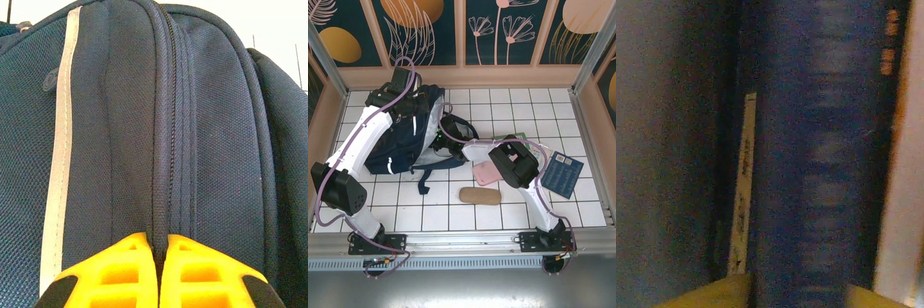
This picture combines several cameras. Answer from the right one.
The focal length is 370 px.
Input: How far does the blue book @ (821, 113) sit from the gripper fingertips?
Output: ~6.0cm.
